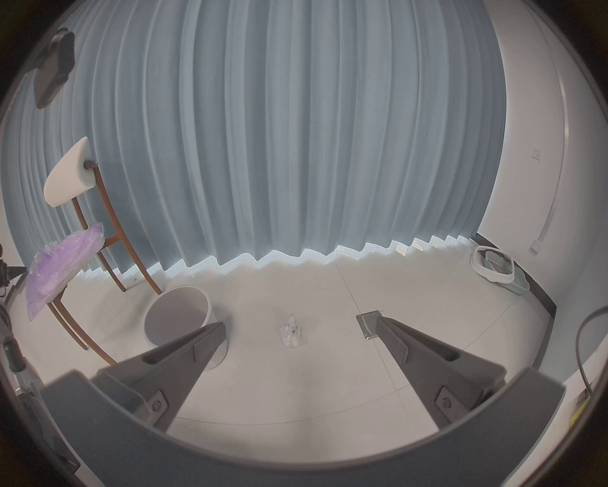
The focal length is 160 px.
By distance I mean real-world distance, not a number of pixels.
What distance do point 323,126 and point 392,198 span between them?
0.53 meters

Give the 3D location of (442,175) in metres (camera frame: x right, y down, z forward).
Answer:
(0.852, -0.426, 0.779)

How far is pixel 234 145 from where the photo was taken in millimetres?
622

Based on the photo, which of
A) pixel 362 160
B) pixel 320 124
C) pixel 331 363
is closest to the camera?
pixel 331 363

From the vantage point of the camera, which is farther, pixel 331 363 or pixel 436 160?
pixel 436 160

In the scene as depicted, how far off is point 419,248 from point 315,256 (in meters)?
0.79

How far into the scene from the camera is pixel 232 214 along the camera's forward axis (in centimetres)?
80.3

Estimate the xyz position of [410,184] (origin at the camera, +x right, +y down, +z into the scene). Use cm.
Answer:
(59.3, -33.6, 78.9)

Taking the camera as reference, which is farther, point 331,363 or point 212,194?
point 212,194

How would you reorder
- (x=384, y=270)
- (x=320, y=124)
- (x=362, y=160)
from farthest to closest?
1. (x=384, y=270)
2. (x=362, y=160)
3. (x=320, y=124)

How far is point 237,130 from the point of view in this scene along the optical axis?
0.57m

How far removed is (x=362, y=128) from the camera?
635 mm

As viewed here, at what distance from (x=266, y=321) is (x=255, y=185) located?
0.59 metres

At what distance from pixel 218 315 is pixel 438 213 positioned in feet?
4.71

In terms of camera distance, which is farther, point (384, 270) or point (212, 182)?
point (384, 270)

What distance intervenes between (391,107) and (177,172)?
104.5cm

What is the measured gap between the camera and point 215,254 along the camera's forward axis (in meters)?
0.85

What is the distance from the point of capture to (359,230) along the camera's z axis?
931 mm

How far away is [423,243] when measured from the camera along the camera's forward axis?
1.11 metres

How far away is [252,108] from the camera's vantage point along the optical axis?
1.712 ft

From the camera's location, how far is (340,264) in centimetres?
93.0

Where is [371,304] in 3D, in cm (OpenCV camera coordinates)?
(30.8, 27.1, 69.4)

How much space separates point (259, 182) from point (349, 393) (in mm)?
885
